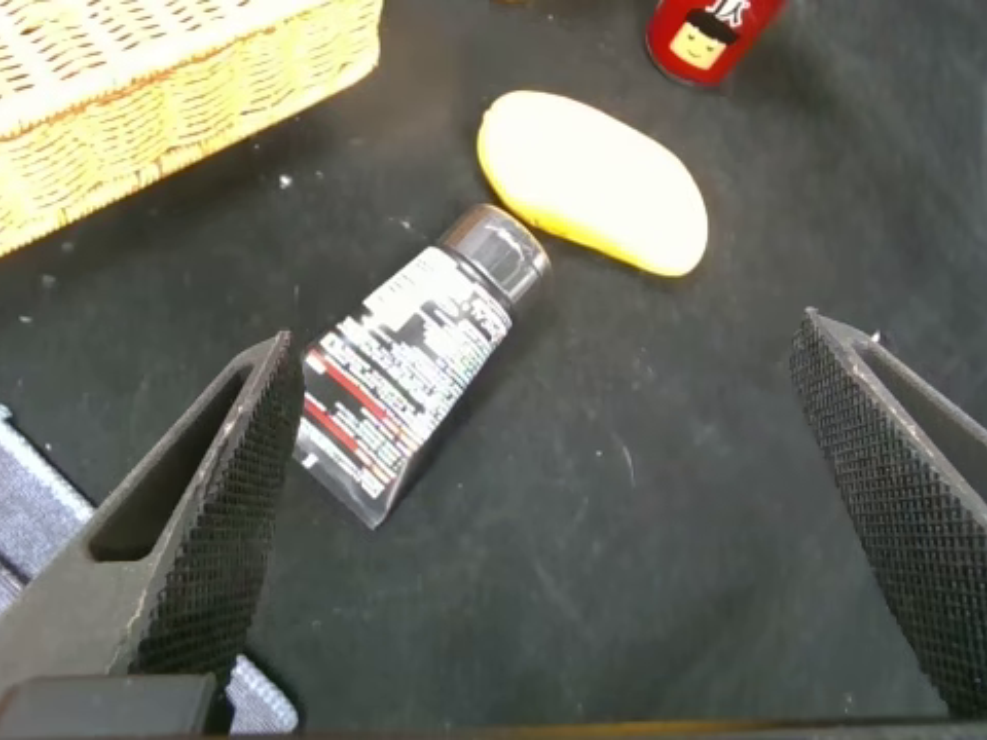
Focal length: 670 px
Is the breadth of the yellow oval case at <591, 181> smaller than 3cm?
=> No.
Is the breadth of the black tube at <420, 358> smaller than 3cm?
=> No.
Length of the black tube at <420, 358>, in cm? Roughly is fine.
=> About 13cm.
The yellow oval case at <591, 181> — real length, in cm? Roughly is fine.
=> My estimate is 12cm.
The yellow oval case at <591, 181> is how far from the camera, in cm? Roughly is fine.
=> The depth is 30cm.
